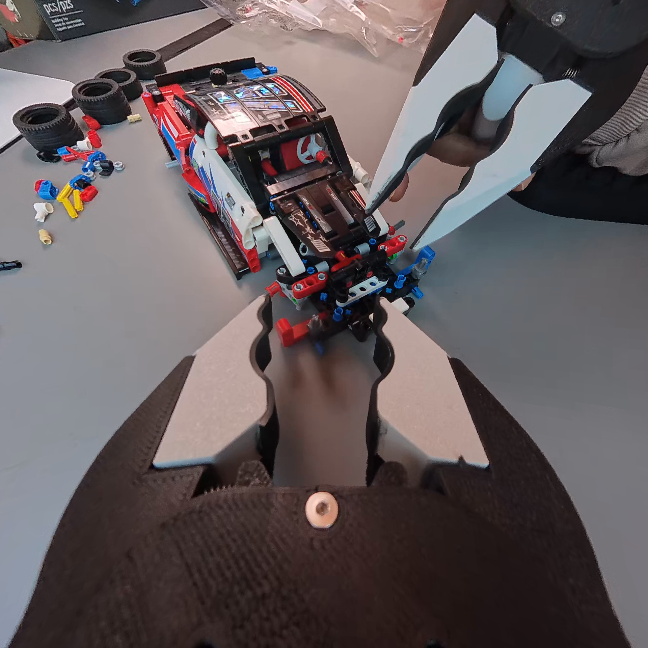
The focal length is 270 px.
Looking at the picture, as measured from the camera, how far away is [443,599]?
40 millimetres

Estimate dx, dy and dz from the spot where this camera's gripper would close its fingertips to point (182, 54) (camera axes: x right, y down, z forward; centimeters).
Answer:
(-18.7, -34.0, 20.5)

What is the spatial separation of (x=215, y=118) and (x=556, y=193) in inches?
10.79

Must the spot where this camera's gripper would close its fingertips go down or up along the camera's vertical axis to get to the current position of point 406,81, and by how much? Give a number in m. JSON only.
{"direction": "up", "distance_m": 0.297}

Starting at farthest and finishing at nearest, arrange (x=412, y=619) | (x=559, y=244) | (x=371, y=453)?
1. (x=559, y=244)
2. (x=371, y=453)
3. (x=412, y=619)

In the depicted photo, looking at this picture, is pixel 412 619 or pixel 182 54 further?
pixel 182 54

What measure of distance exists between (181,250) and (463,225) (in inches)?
9.10

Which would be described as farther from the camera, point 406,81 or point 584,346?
point 406,81

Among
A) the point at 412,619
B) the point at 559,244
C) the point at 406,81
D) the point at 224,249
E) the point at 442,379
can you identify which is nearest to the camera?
the point at 412,619

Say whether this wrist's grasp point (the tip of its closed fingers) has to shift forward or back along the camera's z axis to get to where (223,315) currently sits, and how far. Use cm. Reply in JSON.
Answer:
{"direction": "forward", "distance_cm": 3.0}

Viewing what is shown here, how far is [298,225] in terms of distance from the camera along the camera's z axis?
157mm

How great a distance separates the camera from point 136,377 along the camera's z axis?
16.0cm

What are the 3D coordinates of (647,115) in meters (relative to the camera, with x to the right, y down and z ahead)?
(0.230, -0.148, 0.193)

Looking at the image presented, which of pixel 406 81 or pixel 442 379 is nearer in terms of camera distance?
pixel 442 379

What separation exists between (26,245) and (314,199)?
0.714 ft

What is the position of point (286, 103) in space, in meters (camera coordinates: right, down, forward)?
(-0.024, -0.144, 0.177)

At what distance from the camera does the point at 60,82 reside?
30.3 cm

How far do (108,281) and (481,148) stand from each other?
0.904 feet

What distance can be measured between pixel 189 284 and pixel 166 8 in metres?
0.510

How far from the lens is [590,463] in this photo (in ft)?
0.489

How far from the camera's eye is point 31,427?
145 mm

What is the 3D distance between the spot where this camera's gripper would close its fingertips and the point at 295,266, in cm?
2.6

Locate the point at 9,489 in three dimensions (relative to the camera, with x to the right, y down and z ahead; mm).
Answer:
(-153, 80, 132)

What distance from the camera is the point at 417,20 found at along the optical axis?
0.357 metres

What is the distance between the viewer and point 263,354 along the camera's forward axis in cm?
10.4

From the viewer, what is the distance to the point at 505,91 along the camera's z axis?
15.5cm

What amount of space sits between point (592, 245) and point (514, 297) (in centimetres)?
10.0
